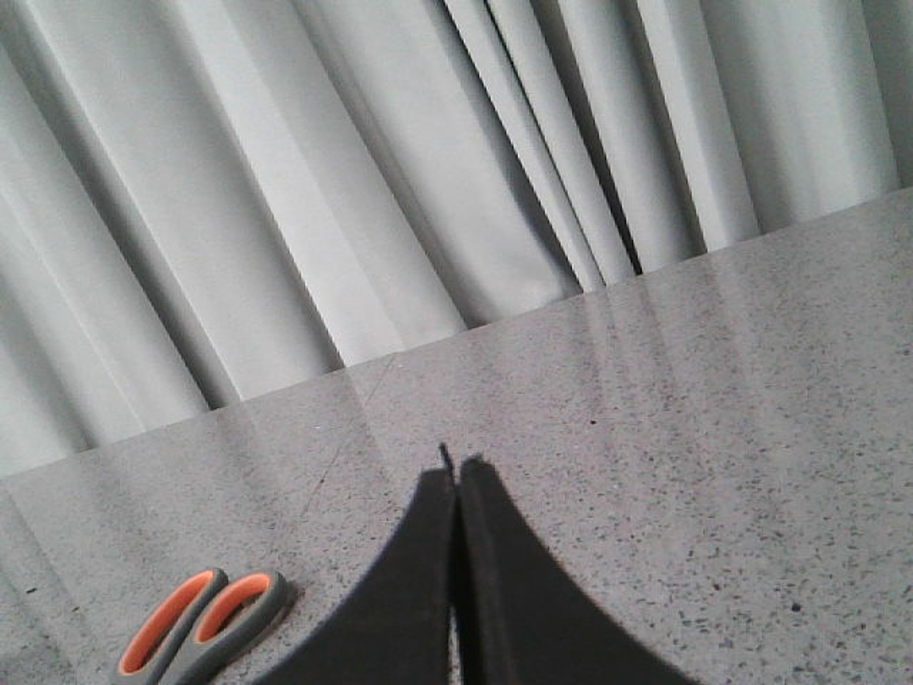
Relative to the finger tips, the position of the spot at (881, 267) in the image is higher.
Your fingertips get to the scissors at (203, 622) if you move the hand 119 mm left, 174 mm down and 163 mm forward.
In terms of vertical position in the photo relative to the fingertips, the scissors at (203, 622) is further down.
